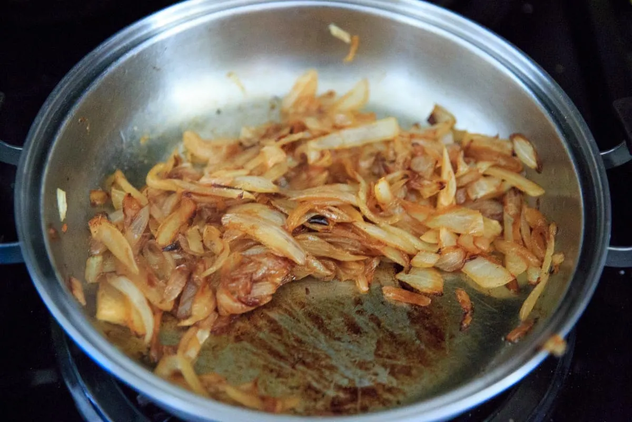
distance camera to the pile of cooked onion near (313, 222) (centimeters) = 35.8
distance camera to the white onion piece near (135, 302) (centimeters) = 31.9
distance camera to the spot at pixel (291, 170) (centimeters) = 39.0
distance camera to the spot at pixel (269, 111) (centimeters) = 42.6
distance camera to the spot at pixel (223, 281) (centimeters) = 33.4
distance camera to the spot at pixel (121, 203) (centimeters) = 36.7
